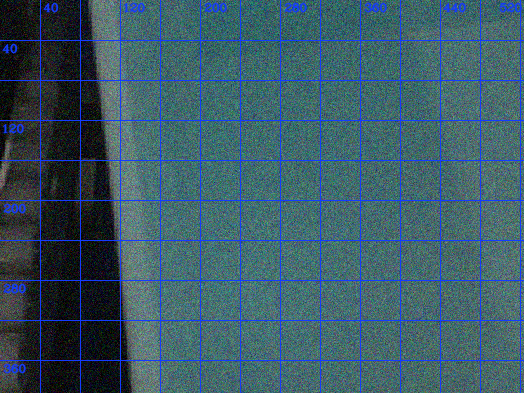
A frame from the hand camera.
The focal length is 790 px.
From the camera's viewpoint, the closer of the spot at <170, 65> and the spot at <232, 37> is the spot at <170, 65>.
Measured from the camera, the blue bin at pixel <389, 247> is 215 millimetres away.
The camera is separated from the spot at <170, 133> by 225 millimetres.
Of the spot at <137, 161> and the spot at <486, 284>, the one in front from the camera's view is the spot at <137, 161>.
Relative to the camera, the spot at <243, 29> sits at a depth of 228 millimetres.
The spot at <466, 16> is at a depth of 242 millimetres.
